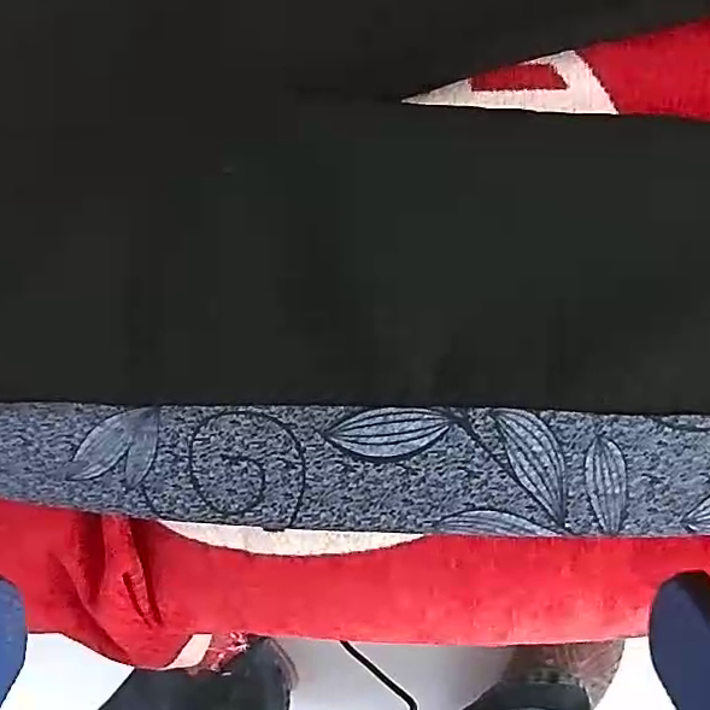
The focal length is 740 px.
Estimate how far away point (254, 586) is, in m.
0.355
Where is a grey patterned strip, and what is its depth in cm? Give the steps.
Position in the image: (282, 468)
Edge pixels: (467, 535), (471, 409)
Size in the image = √((471 − 467)² + (535 − 409)²) = 126 px
Real size ≈ 5.2 cm
Distance from the camera = focal length × real size ÷ size in the image = 740 × 5.2 ÷ 126 = 30.5 cm
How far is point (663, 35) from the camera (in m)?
0.291
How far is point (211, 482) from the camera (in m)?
0.316
